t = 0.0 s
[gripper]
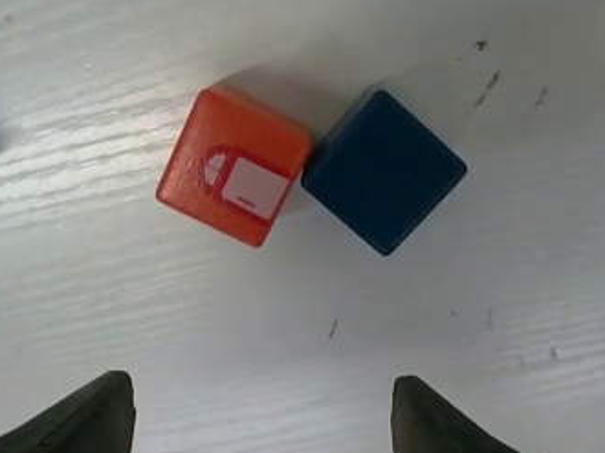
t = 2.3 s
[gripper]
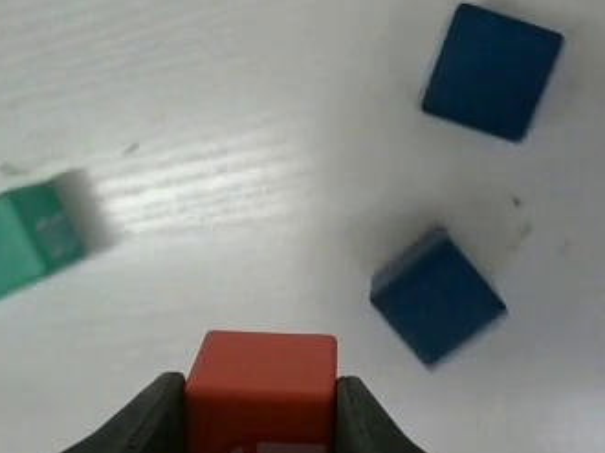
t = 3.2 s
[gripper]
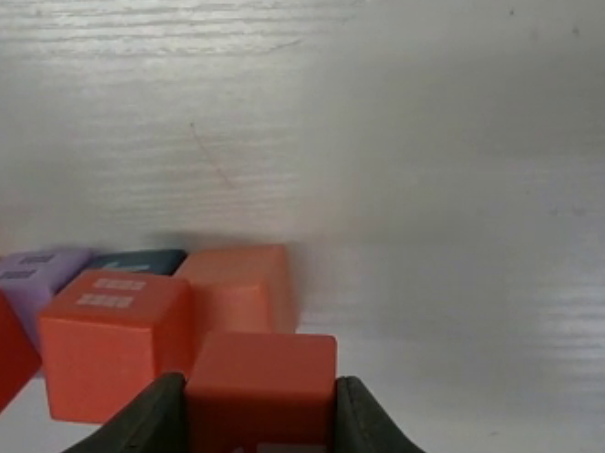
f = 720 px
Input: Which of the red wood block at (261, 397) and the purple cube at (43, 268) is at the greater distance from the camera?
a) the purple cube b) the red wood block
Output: a
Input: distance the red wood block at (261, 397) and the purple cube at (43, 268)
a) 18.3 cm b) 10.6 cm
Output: b
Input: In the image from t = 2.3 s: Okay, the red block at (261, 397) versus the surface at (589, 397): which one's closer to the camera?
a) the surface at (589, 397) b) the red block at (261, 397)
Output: b
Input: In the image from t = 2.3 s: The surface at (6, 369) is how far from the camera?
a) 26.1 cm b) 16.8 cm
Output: a
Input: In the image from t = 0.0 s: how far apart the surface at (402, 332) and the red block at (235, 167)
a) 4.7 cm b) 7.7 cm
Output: b
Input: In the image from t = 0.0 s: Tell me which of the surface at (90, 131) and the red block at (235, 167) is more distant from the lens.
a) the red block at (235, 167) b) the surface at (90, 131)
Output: b
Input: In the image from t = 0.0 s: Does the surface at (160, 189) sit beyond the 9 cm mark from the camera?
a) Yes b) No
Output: a
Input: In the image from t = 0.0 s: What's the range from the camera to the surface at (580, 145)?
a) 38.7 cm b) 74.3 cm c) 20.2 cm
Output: c
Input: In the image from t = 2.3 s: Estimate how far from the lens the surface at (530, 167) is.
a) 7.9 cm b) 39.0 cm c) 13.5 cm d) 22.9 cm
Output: d
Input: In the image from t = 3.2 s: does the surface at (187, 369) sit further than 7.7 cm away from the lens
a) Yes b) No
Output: a
